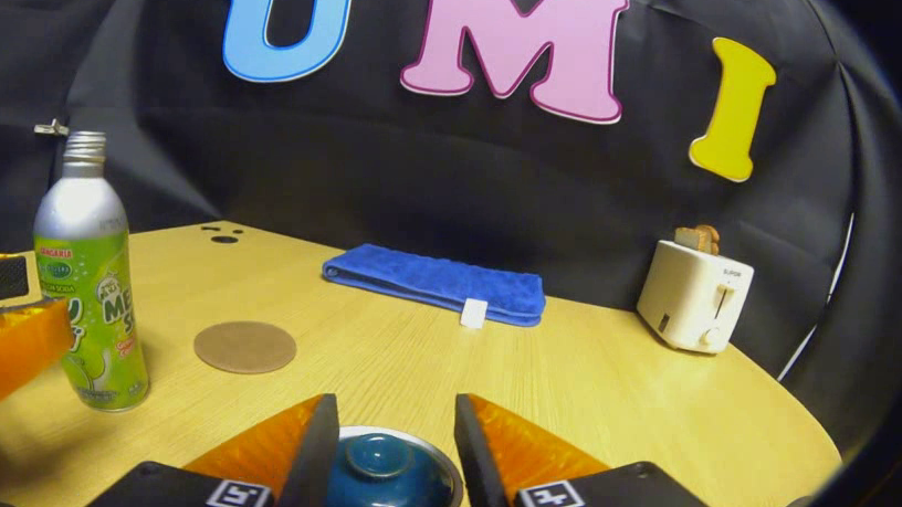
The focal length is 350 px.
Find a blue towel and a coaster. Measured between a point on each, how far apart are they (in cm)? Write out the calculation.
Blue towel: at (439, 282), depth ≈ 48.4 cm
Coaster: at (248, 348), depth ≈ 26.2 cm
Gap in the image plane ≈ 18.3 cm
Depth gap = 48.4 − 26.2 = 22.2 cm
Distance = √(gap in the image plane² + depth gap²) = √(18.3² + 22.2²) = 28.8 cm
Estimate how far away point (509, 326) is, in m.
0.399
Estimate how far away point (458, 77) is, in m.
0.460
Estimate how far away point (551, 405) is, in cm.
23.2
